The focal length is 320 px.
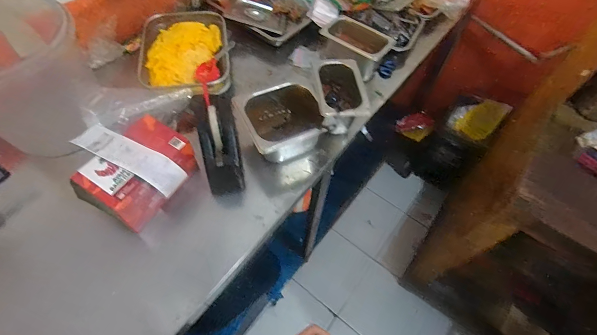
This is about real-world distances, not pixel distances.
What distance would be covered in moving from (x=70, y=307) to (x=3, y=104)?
0.443 metres

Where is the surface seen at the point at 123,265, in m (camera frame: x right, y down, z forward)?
(-0.420, 0.235, 0.763)

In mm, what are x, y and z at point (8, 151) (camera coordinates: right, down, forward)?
(-663, -37, 728)

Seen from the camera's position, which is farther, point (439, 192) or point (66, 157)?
point (439, 192)

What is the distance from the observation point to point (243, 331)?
114.2cm

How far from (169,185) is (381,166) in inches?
45.55

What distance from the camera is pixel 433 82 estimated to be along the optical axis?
1548 mm

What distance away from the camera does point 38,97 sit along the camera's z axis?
0.551 metres

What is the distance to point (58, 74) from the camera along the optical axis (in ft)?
1.849

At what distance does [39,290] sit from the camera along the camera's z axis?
67.3 centimetres

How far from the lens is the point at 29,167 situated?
64.9cm

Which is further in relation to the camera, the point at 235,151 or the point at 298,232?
the point at 298,232

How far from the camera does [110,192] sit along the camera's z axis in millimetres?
532

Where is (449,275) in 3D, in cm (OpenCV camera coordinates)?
(64.9, 46.3, 137.1)

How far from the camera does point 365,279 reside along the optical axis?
1.418 meters

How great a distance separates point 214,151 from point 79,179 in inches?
9.05

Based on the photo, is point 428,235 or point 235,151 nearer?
point 235,151

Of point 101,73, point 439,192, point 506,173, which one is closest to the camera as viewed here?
point 101,73

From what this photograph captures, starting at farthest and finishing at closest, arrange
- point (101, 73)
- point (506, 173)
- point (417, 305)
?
1. point (417, 305)
2. point (506, 173)
3. point (101, 73)

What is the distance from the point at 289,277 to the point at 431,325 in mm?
646

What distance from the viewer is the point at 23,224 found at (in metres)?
0.660

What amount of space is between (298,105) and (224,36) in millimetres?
336

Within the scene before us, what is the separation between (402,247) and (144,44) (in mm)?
1344
